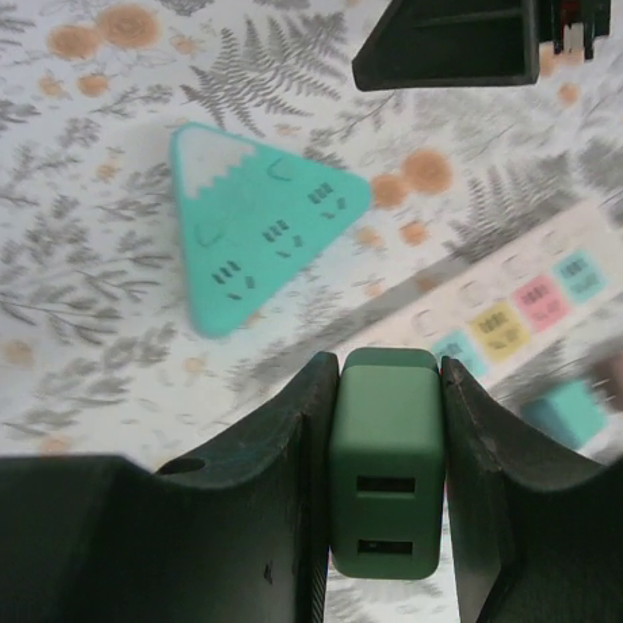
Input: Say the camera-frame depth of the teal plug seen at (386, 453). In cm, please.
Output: 10.8 centimeters
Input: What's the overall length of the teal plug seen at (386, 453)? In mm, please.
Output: 56 millimeters
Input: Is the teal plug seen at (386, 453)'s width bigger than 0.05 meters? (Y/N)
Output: N
